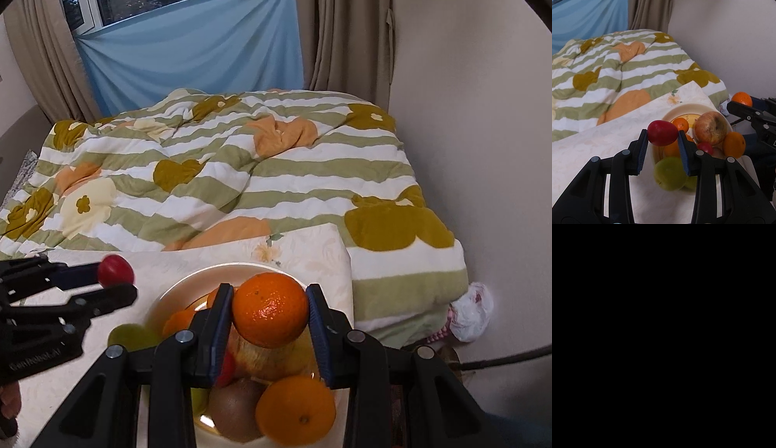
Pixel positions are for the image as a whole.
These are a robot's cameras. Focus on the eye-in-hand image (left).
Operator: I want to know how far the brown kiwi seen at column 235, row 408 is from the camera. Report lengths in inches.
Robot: 5.6 inches
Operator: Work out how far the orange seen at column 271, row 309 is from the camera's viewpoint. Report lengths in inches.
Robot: 3.7 inches
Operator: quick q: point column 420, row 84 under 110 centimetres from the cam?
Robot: yes
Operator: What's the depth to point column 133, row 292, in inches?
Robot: 5.7 inches
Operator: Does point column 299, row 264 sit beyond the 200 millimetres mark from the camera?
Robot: yes
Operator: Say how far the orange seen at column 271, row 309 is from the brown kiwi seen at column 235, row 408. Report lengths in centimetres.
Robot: 12.1 centimetres
